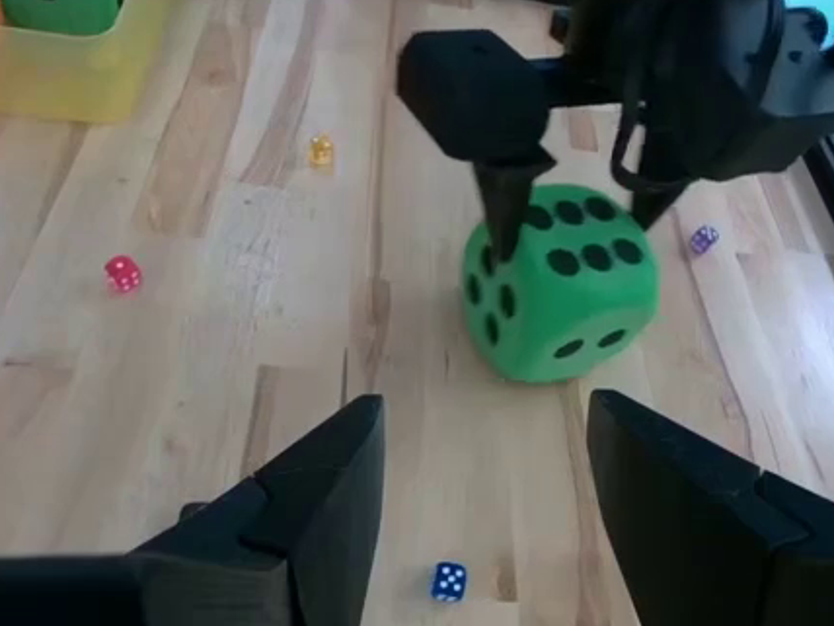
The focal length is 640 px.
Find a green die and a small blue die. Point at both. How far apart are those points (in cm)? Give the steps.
Green die: at (562, 303), depth ≈ 29.4 cm
Small blue die: at (449, 574), depth ≈ 27.7 cm
Difference across the image ≈ 13.0 cm
Depth difference = 29.4 − 27.7 = 1.7 cm
Total distance = √(difference across the image² + depth difference²) = √(13.0² + 1.7²) = 13.1 cm
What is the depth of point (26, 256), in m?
0.34
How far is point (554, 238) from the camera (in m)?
0.31
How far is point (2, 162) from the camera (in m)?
0.37
